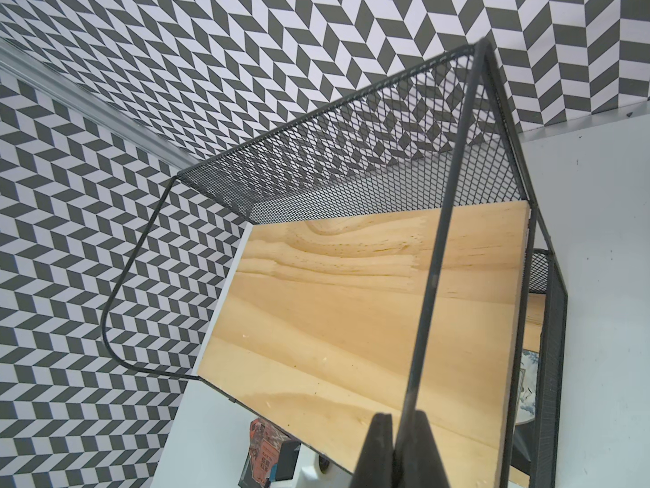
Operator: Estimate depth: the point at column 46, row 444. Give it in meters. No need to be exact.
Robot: Looks like 0.60 m.
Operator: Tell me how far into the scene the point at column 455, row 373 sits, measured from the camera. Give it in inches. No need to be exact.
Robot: 5 in or so.
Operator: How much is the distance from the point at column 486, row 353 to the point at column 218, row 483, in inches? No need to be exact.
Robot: My estimate is 20 in.
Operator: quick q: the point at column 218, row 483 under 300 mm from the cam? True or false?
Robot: false
